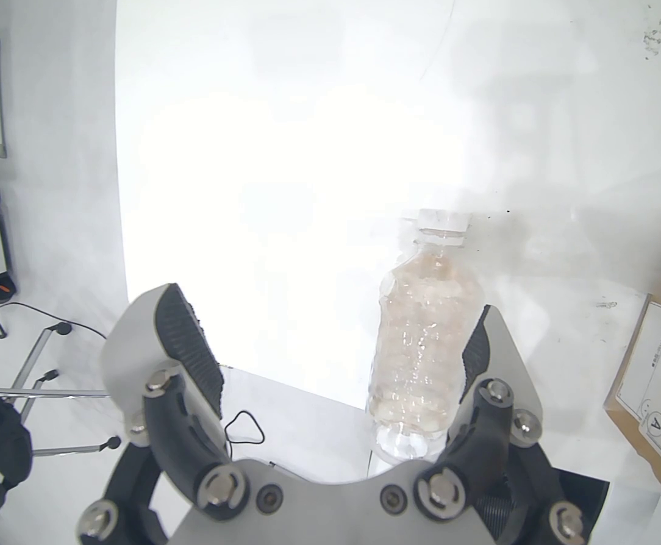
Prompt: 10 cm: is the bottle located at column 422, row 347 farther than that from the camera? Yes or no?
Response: Yes

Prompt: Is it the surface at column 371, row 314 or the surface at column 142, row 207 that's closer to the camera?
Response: surface at column 371, row 314

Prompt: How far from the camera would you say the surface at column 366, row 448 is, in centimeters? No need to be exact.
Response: 101

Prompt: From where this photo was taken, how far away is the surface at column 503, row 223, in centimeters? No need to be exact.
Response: 20

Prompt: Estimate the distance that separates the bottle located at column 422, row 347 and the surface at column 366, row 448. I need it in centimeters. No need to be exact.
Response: 102

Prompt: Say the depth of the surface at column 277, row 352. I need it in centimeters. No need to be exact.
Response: 28

